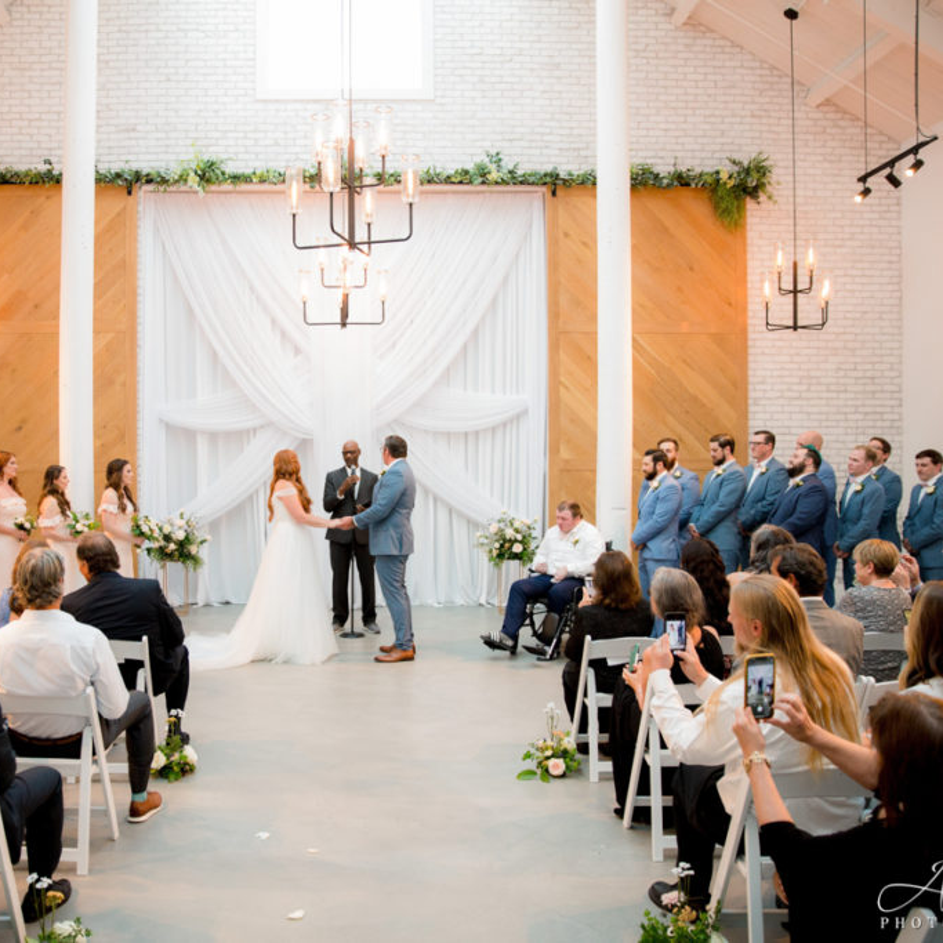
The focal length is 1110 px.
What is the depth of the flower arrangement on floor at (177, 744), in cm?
550.8
